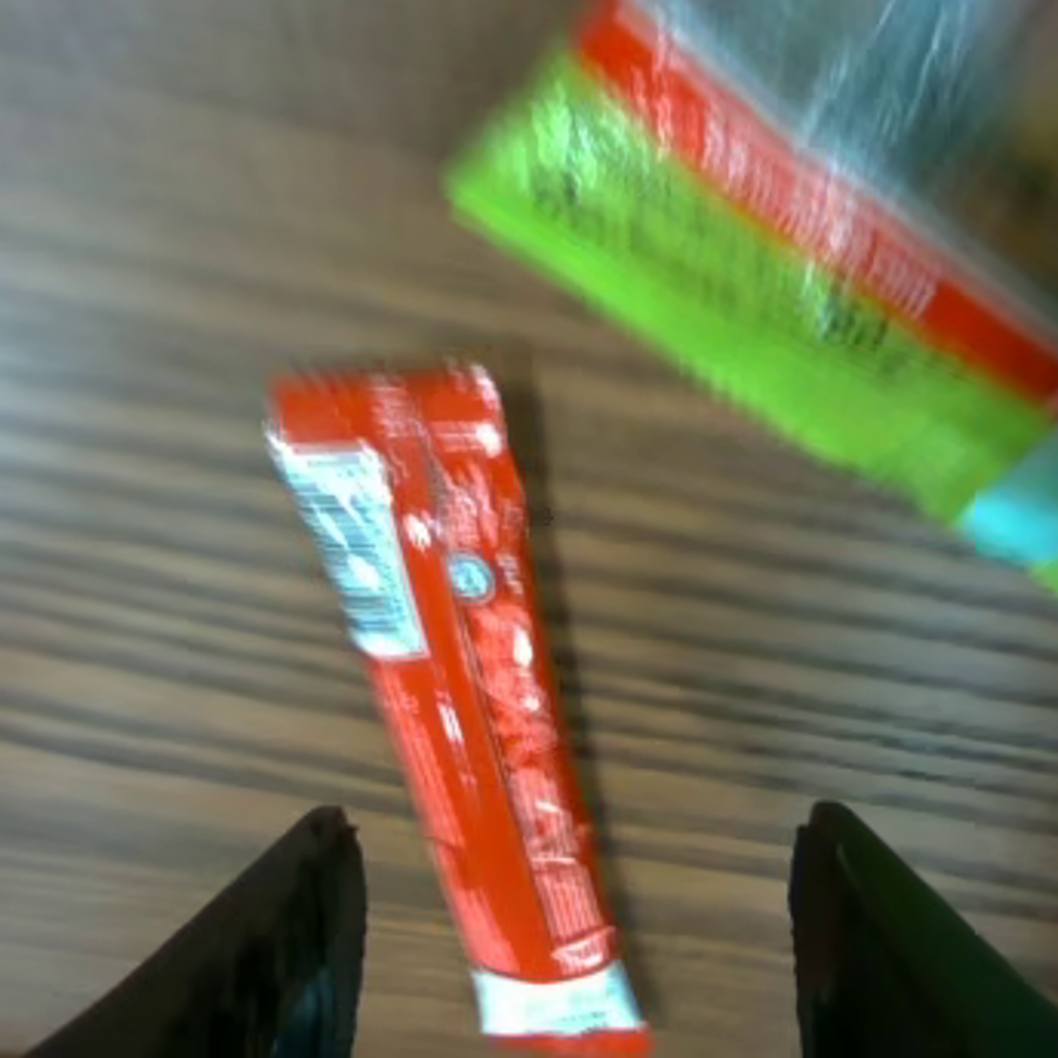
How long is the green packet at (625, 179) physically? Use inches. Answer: Around 3.2 inches
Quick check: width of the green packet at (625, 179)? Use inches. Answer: Around 1.2 inches
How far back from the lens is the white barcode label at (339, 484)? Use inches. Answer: Around 5.7 inches
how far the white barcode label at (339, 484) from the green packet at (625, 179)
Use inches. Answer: Around 2.3 inches
